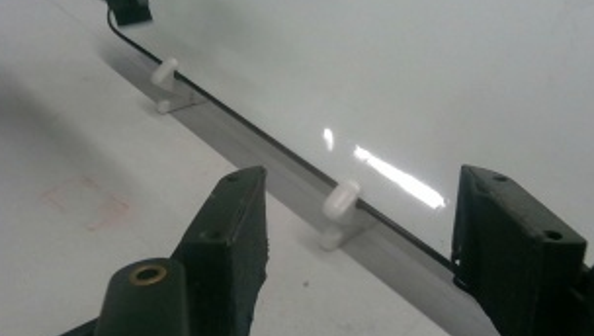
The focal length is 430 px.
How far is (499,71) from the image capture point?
20.8 cm

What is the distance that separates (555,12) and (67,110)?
31.2 centimetres

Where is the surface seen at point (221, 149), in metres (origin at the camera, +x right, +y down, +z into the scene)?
(-0.050, -0.012, 0.290)

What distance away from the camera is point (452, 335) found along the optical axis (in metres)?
0.193

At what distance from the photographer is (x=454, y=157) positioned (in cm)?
20.3

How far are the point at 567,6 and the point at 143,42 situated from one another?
28.3 centimetres

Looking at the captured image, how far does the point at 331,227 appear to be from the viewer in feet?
0.749

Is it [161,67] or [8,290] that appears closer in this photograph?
[8,290]

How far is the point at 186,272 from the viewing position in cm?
7.1

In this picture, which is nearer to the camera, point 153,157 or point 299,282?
point 299,282

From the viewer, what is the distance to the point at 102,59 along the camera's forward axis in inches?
14.68

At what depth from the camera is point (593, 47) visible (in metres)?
0.193

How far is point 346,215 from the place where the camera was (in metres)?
0.214

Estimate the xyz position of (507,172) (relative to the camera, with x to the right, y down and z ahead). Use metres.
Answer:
(0.097, 0.002, 0.190)

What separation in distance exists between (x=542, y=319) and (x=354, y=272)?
153 mm

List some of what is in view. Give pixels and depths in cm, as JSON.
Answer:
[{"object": "grey ledge", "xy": [245, 147], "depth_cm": 29.4}]

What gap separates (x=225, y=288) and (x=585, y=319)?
58mm

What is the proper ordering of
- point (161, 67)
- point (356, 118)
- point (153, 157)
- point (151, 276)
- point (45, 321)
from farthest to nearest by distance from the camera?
1. point (161, 67)
2. point (153, 157)
3. point (356, 118)
4. point (45, 321)
5. point (151, 276)
